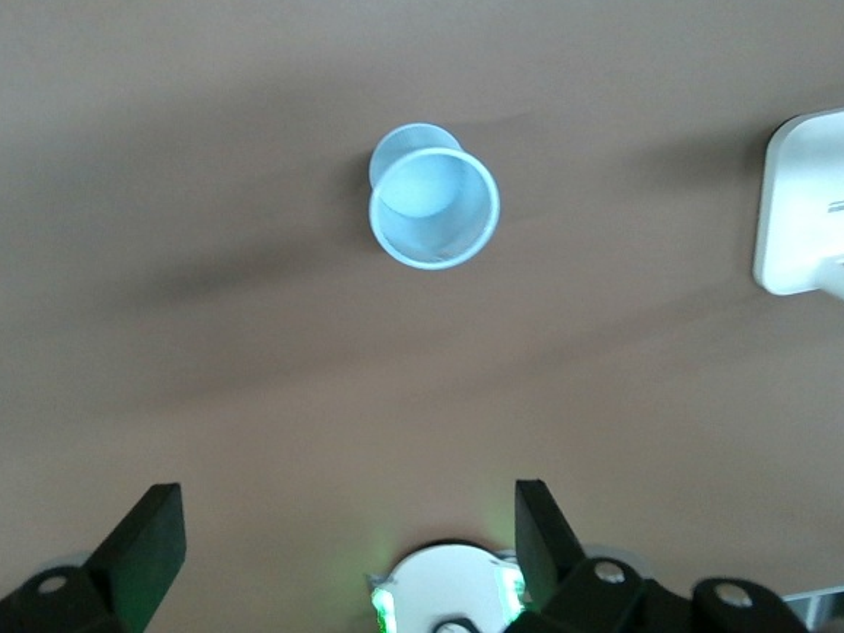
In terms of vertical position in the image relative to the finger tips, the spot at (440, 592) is further down.
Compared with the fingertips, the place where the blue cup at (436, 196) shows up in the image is higher.
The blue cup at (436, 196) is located 35.2 centimeters from the end effector's fingertips.
